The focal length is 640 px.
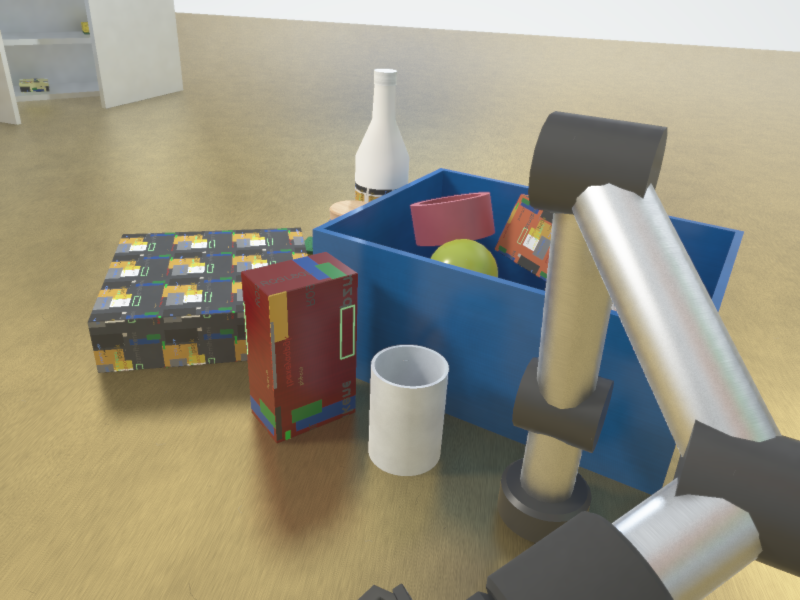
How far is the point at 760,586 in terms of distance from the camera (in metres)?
0.512

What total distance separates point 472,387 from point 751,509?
38.9cm

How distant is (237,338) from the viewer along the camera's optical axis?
29.29 inches

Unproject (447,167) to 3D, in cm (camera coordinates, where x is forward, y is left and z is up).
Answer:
(153.0, -11.4, 31.7)

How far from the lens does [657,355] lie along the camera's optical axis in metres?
0.319

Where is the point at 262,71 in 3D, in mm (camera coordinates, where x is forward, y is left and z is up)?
(2662, 573, 953)

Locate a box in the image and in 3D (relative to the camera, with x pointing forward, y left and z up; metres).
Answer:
[181,296], at (0.755, 0.258, 0.004)

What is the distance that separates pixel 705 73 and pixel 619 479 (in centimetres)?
328.0

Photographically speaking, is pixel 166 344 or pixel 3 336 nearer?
pixel 166 344

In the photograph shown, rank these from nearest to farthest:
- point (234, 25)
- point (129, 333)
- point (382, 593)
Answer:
point (382, 593)
point (129, 333)
point (234, 25)

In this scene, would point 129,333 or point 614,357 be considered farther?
point 129,333

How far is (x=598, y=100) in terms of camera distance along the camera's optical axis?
2434 millimetres

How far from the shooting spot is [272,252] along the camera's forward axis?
87.9 centimetres

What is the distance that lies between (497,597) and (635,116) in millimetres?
2202

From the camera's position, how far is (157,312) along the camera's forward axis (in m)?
0.719

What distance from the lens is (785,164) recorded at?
1.709 metres

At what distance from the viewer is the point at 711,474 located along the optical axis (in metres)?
0.284

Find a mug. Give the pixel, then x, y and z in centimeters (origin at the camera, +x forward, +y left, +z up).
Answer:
(407, 409), at (56.7, -0.7, -9.7)

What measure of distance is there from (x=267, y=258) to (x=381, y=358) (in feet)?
1.053
